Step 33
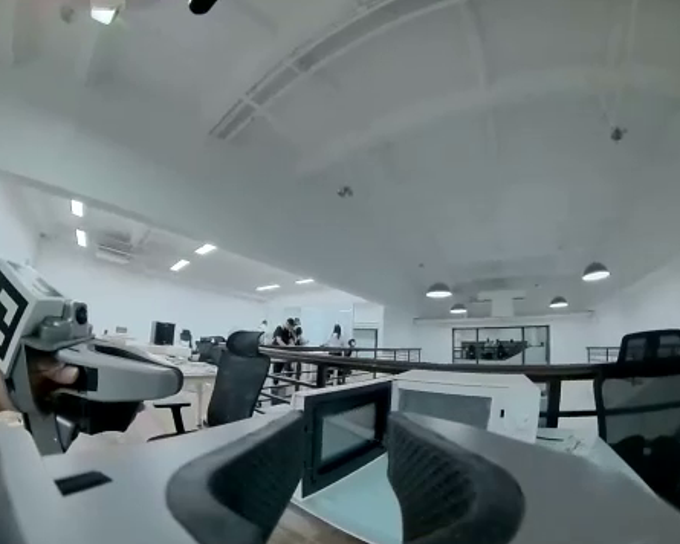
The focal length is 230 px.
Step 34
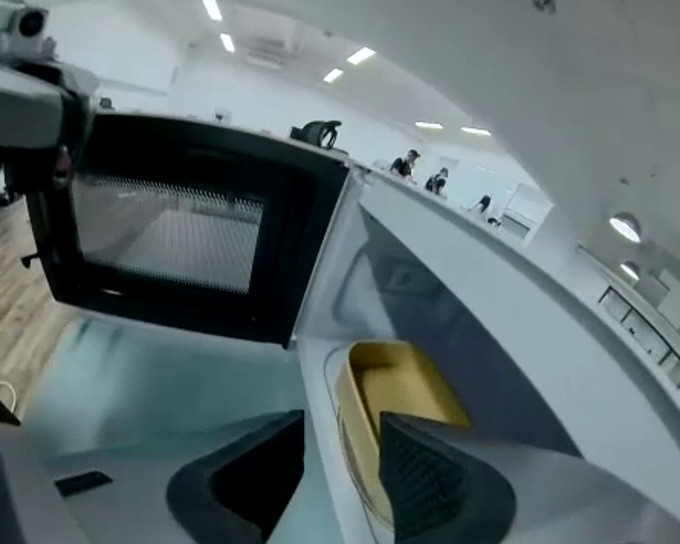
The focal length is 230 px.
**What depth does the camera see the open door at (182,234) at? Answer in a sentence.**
Looking through the camera, the open door at (182,234) is about 21 cm away.

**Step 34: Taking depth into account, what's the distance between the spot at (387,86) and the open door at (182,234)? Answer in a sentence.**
Between the spot at (387,86) and the open door at (182,234), the distance is 589 cm.

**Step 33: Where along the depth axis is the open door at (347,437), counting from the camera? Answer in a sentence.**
The open door at (347,437) is at a depth of 49 cm.

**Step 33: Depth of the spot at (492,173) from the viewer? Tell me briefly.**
The depth of the spot at (492,173) is 296 cm.

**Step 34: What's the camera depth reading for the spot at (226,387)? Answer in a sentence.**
Looking through the camera, the spot at (226,387) is about 25 cm away.

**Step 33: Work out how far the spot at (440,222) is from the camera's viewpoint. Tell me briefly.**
The depth of the spot at (440,222) is 416 cm.

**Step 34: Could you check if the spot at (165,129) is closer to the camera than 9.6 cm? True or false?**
false

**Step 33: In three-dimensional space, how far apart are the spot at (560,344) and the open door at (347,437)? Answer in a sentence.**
The straight-line distance between the spot at (560,344) and the open door at (347,437) is 650 cm.

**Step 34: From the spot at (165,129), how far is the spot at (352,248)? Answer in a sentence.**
The distance of the spot at (165,129) from the spot at (352,248) is about 20 cm.

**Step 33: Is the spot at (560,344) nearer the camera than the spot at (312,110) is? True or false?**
false

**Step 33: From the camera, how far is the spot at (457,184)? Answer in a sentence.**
The distance from the camera to the spot at (457,184) comes out to 328 cm.

